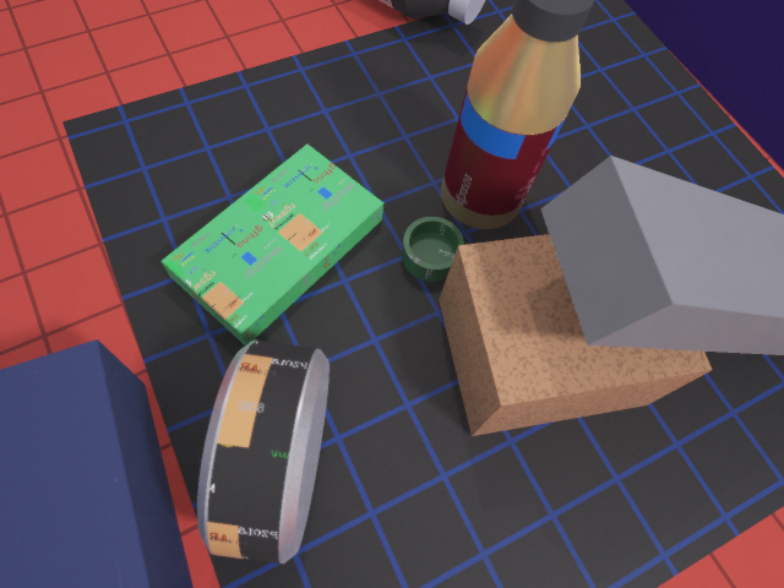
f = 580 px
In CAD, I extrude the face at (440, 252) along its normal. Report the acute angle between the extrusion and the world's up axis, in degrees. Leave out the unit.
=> 0
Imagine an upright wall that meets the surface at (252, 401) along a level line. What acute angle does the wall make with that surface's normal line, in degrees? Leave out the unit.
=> 12
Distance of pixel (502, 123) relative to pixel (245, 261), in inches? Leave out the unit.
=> 6
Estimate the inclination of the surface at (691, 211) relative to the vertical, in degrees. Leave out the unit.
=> 62
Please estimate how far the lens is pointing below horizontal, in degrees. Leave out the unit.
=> 64
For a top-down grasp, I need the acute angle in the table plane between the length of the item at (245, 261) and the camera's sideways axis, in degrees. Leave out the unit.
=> 49
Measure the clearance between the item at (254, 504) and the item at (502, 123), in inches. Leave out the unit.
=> 5
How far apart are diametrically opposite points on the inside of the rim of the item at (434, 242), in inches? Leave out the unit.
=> 1
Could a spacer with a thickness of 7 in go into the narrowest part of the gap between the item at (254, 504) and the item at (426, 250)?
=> No.
